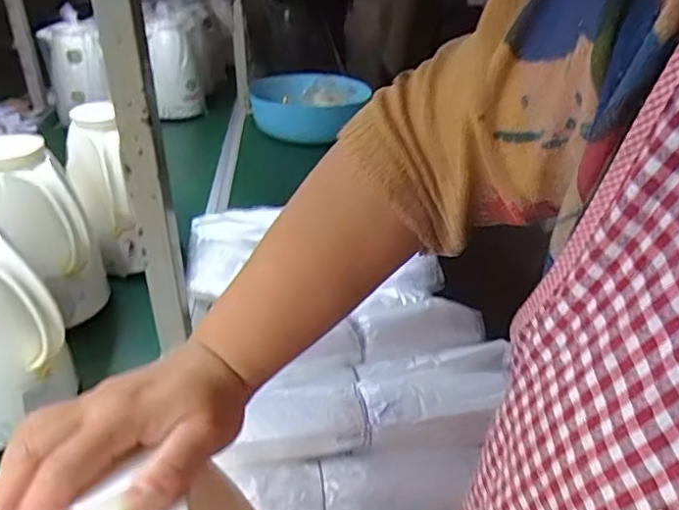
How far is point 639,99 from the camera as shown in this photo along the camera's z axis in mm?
225

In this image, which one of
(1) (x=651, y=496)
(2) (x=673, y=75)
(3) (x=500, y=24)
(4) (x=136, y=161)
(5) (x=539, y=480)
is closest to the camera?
(1) (x=651, y=496)

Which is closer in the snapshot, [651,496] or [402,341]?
[651,496]

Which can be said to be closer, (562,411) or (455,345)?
(562,411)

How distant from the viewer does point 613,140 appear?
0.778 ft

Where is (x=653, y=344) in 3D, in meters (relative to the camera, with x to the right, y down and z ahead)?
(0.113, 0.032, 0.202)

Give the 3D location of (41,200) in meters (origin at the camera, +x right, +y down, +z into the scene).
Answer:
(-0.375, -0.068, 0.736)

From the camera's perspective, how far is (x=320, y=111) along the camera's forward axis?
5.063ft

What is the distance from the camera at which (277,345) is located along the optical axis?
0.360m

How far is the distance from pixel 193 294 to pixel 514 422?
2.204 ft

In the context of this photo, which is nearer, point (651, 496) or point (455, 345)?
point (651, 496)

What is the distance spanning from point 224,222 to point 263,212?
0.079m

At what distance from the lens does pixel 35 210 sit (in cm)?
75.1

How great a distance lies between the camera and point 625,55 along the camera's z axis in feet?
0.733

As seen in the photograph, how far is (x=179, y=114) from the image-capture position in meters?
1.773

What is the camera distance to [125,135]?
1.720 ft

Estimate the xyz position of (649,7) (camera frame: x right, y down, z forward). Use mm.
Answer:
(118, -94, 217)

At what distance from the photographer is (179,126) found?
180.4cm

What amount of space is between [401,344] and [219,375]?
40.8 cm

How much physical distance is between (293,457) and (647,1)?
480 millimetres

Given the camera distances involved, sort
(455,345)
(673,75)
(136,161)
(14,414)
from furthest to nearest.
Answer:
(455,345)
(14,414)
(136,161)
(673,75)

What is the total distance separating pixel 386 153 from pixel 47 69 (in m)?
1.702

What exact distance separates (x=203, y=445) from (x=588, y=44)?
0.263 metres
